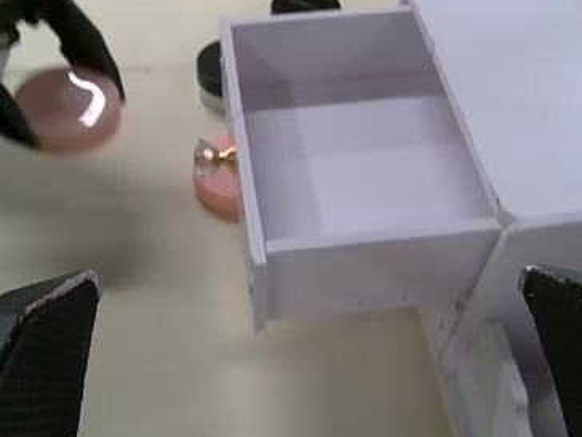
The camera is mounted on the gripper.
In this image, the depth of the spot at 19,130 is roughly 30.4 centimeters.
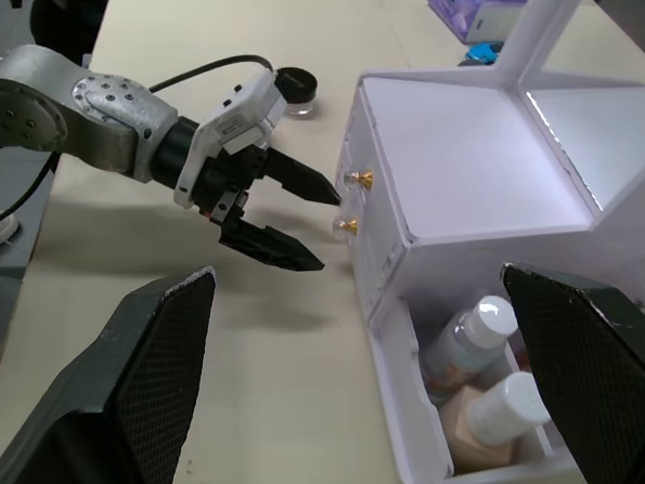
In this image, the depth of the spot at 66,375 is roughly 6.1 centimeters.
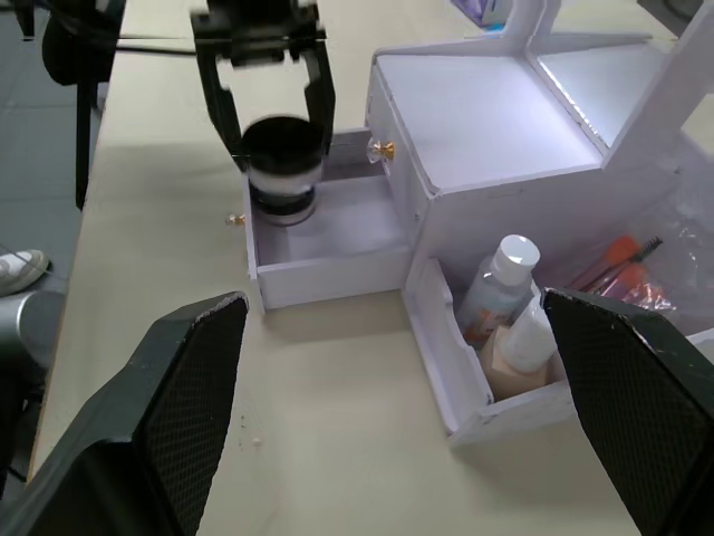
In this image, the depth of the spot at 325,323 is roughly 33.1 centimeters.
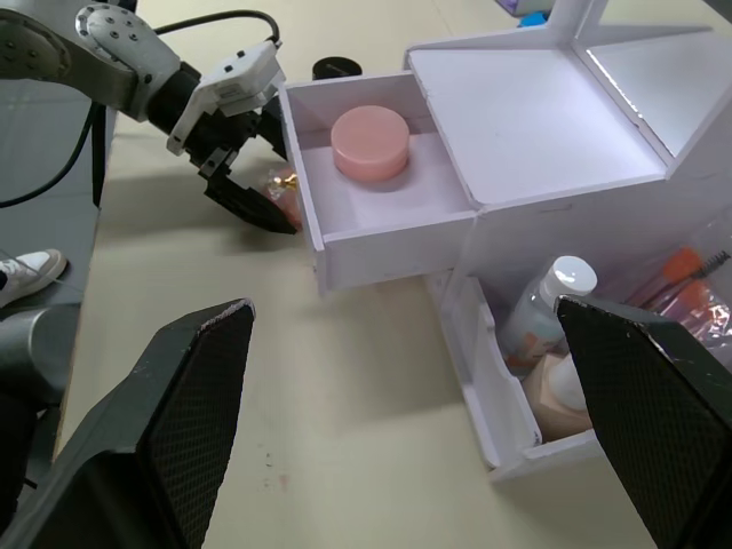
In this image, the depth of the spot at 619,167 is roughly 25.8 centimeters.
